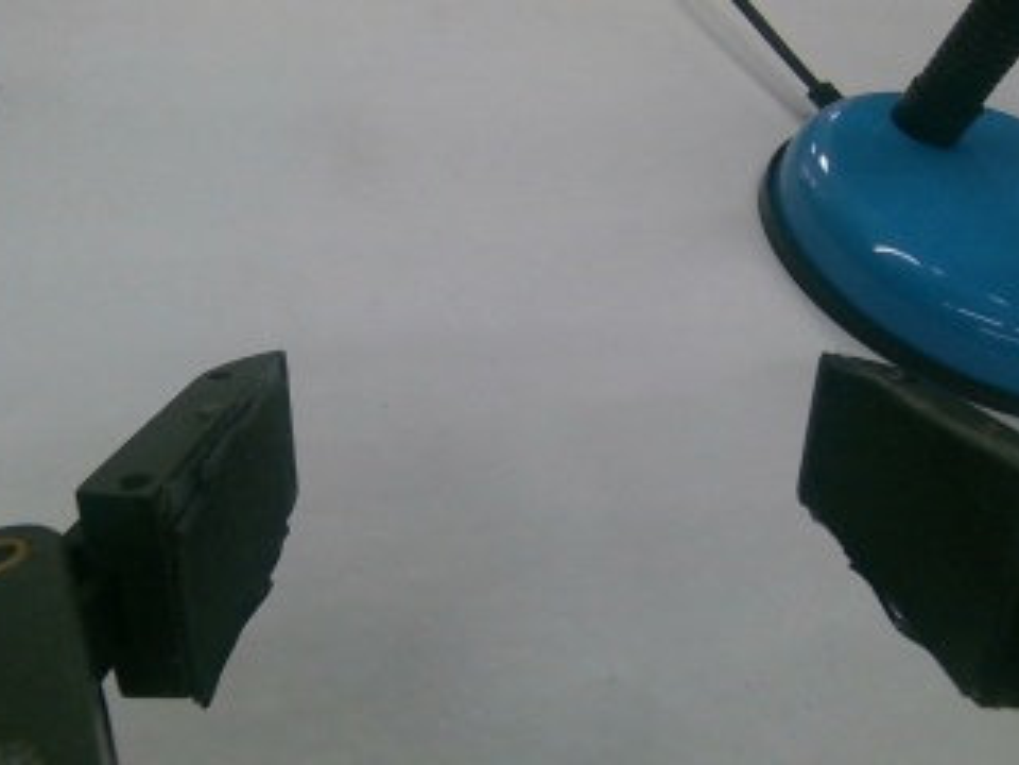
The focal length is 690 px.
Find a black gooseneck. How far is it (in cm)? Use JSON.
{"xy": [969, 65], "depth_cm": 21.7}
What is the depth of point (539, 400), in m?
0.17
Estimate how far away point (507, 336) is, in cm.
18.6
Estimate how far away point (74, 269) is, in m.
0.18
